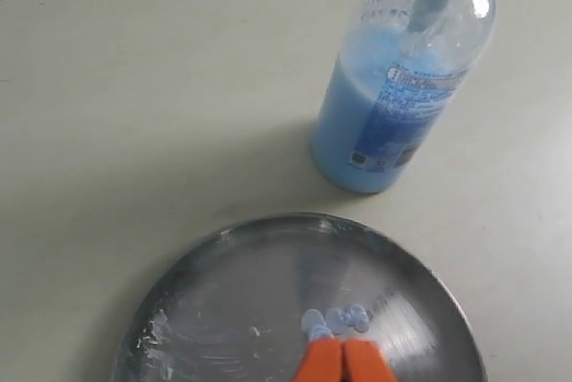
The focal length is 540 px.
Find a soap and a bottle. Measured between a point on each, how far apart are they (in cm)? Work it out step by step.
Soap: pixel (335, 320), depth: about 40.1 cm
Bottle: pixel (393, 99), depth: about 34.8 cm
Offset across the image: about 15.6 cm
Depth offset = 40.1 - 34.8 = 5.3 cm
Straight-line distance = sqrt(offset across the image^2 + depth offset^2) = sqrt(15.6^2 + 5.3^2) = 16.5 cm
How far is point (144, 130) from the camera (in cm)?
43.6
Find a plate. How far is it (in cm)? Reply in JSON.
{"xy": [191, 373], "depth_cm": 36.2}
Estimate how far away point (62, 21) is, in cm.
46.1
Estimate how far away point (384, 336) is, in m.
0.405
